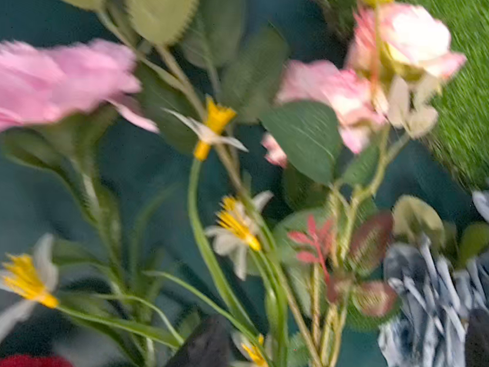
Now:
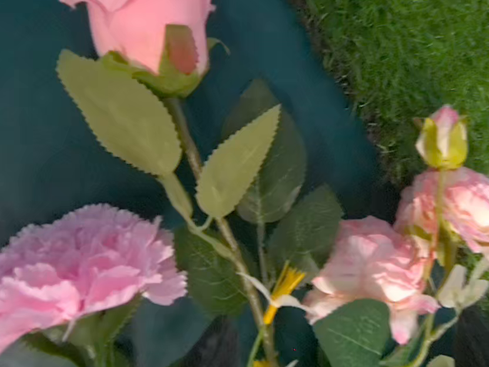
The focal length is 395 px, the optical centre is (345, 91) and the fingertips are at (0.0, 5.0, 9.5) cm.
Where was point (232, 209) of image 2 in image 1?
[174, 41]
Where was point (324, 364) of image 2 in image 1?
[290, 194]
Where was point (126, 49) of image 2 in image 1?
out of view
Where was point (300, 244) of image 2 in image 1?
[250, 81]
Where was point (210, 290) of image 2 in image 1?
[174, 122]
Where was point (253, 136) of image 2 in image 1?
out of view
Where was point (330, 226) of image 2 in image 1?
[277, 63]
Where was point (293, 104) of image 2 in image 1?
out of view
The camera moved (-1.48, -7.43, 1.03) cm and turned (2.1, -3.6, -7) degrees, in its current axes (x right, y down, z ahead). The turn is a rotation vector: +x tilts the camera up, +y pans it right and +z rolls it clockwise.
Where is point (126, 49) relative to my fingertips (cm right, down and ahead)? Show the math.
Match in image 1: out of view, so can't triangulate
Depth ~ 14.7 cm
Right of the camera = (x - centre x) * depth / focal length = (126 - 345) * 14.7 / 395 = -8.2 cm
Down from the camera = (y - centre y) * depth / focal length = (49 - 91) * 14.7 / 395 = -1.6 cm
From the fingertips = (right, down, depth) - fingertips = (-8.2, -1.6, 14.7) - (0.0, 5.0, 9.5) = (-8.2, -6.6, 5.2) cm
Would closing now pinch that exact spot? no
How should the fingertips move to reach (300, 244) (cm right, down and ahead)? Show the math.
Match in image 1: (250, 81)
Lens distortion: small
Corrected for the turn = (250, 81) rotated by (-2.1, 3.6, 7) degrees = (277, 86)
Parallax in y = 86 - 244 = -158 px
Pixels from centre = 86 - 91 = -5 px
Depth = (focal length * move down - pixels from centre * move ahead) / parallax = (395 * (-7.43) - (-5) * 1.03) / (-158) = (-2934.85 - (-5.15)) / (-158) = -2929.7 / (-158) = 18.5 cm
Right of the camera ~ -2.1 cm
Down from the camera ~ 6.7 cm
From the fingertips = (right, down, depth) - fingertips = (-2.1, 6.7, 18.5) - (0.0, 5.0, 9.5) = (-2.1, 1.7, 9.0) cm
Would closing now pinch that exact spot? no
